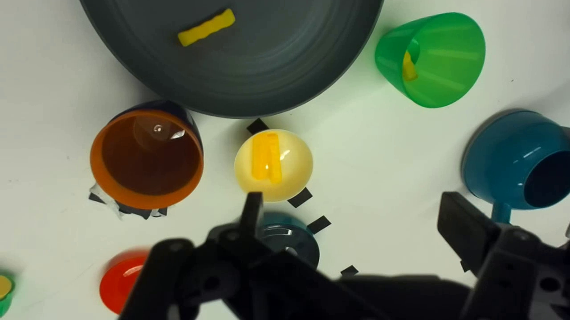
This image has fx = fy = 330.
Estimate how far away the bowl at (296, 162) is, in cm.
34.7
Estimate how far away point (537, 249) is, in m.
0.109
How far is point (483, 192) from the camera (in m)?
0.405
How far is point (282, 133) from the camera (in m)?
0.336
